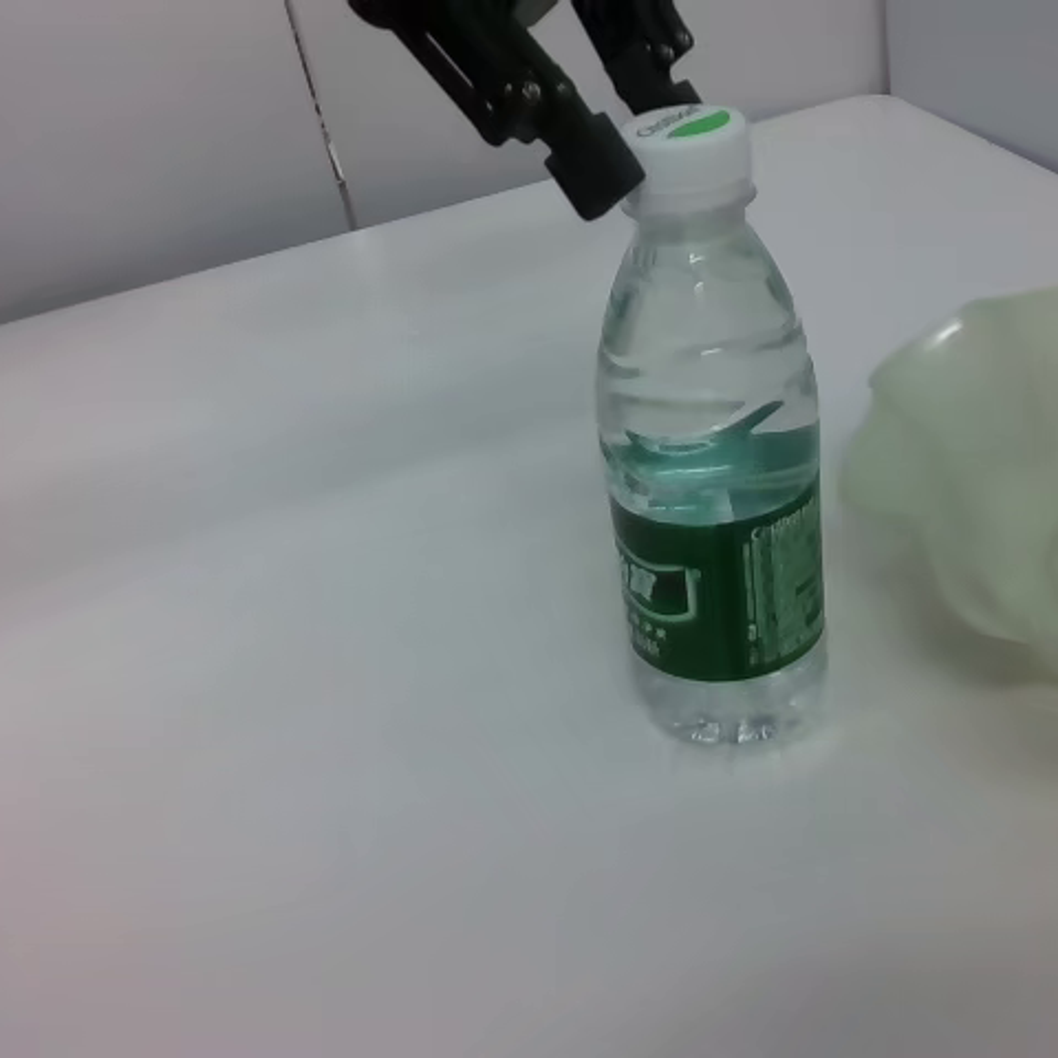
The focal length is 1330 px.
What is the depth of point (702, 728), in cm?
39.6
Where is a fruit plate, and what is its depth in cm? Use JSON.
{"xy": [997, 428], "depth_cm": 46.8}
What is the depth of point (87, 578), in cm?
53.2
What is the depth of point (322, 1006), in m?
0.344
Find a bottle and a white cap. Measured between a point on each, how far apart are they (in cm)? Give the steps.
Bottle: pixel (708, 402), depth ≈ 33.4 cm
White cap: pixel (695, 148), depth ≈ 31.3 cm
Gap across the image ≈ 5.7 cm
Depth gap = 33.4 - 31.3 = 2.1 cm
Straight-line distance = √(gap across the image² + depth gap²) = √(5.7² + 2.1²) = 6.1 cm
